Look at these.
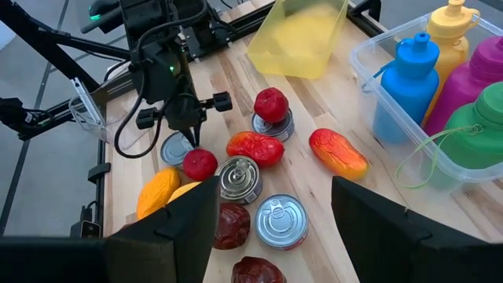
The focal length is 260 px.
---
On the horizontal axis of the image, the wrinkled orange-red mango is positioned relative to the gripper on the right.
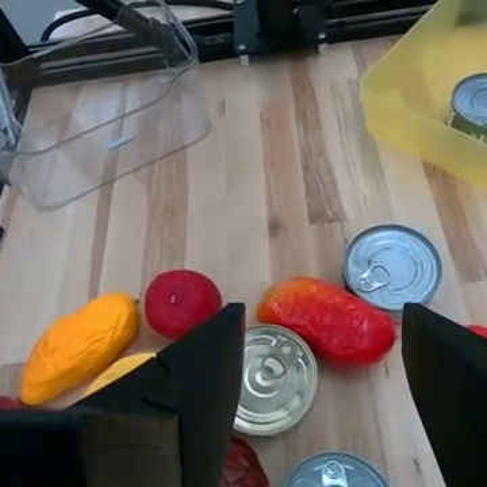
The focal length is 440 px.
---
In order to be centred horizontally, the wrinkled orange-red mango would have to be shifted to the right.
